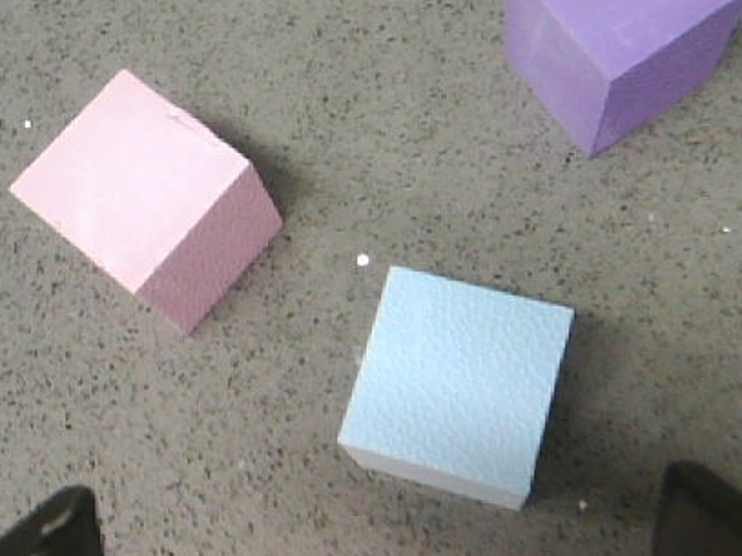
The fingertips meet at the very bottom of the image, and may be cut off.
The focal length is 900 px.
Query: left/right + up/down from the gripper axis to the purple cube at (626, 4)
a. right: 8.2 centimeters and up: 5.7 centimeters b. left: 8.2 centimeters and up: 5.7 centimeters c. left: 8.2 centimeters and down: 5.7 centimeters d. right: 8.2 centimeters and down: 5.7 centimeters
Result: a
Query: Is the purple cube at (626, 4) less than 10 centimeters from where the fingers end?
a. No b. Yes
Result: a
